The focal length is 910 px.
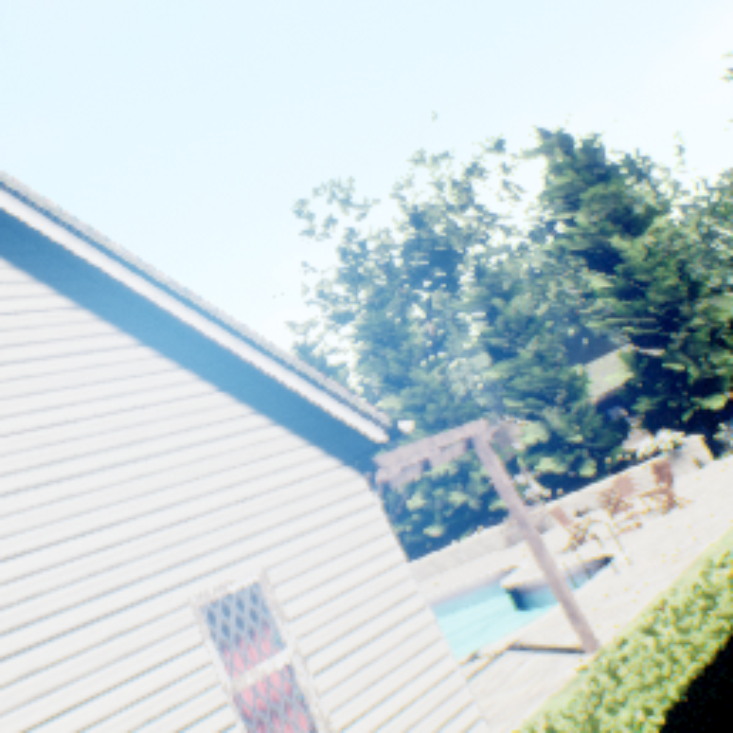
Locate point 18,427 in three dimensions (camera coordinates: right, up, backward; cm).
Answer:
(-294, -50, -733)

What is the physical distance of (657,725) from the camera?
8594 millimetres

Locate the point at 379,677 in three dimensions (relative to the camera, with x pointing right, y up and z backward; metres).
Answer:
(0.03, -2.93, -9.28)

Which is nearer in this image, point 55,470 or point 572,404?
point 55,470

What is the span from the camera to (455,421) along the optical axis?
41224 millimetres

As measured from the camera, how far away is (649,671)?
34.2 ft

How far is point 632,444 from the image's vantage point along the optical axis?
59701mm

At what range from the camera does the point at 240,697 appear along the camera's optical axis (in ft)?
27.2

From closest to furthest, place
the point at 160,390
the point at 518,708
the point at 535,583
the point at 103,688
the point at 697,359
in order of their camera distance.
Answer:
the point at 103,688 < the point at 160,390 < the point at 518,708 < the point at 535,583 < the point at 697,359

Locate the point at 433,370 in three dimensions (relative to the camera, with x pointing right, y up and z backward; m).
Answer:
(2.59, 0.04, -41.58)

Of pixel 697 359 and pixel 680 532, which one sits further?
pixel 697 359

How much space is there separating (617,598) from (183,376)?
9.46 metres

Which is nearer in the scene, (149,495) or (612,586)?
(149,495)

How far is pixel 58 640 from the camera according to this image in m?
6.80

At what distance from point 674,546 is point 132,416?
1304cm

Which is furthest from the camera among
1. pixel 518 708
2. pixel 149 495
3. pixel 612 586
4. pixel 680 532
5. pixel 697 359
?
pixel 697 359

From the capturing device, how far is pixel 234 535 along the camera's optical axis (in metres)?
8.66

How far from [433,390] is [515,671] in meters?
27.8

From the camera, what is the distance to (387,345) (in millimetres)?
42488

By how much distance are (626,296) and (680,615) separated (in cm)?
2571

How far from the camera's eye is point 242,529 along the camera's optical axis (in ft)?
28.8

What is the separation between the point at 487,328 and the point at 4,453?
33481mm

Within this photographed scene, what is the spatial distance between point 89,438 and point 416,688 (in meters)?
4.18
